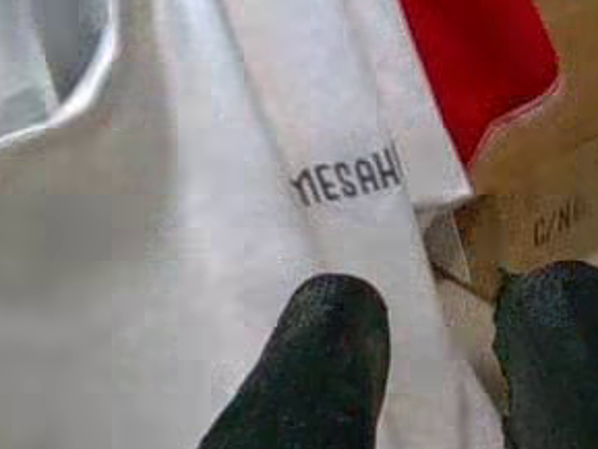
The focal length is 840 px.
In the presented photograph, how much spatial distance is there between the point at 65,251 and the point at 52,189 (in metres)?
0.020

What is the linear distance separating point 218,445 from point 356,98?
0.257 meters

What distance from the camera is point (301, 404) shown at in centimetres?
7.3

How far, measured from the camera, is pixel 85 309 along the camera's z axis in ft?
0.852

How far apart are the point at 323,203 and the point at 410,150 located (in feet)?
0.175

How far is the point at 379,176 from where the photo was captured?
33.1cm

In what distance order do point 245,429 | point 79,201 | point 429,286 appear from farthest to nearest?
point 429,286
point 79,201
point 245,429

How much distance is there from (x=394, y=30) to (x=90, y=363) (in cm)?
17.4

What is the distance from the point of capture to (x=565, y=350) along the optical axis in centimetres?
8.0

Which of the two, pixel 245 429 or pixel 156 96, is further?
pixel 156 96

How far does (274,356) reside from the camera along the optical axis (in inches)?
3.24

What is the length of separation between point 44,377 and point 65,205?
0.171ft

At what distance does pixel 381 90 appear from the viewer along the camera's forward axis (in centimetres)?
33.5

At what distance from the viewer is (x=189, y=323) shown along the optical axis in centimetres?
27.3

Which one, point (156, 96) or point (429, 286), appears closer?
point (156, 96)

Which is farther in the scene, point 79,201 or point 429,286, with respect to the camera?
point 429,286

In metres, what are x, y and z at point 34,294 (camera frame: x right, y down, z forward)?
(-0.076, 0.020, 0.250)

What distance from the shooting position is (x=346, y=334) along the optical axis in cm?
8.4

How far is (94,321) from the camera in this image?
26.1 centimetres

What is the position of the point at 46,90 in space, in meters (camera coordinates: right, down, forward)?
(-0.070, -0.038, 0.242)

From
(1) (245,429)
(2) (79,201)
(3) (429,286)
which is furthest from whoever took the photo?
(3) (429,286)

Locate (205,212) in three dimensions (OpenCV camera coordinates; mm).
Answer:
(-29, -4, 267)

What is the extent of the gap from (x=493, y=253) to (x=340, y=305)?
0.944 m
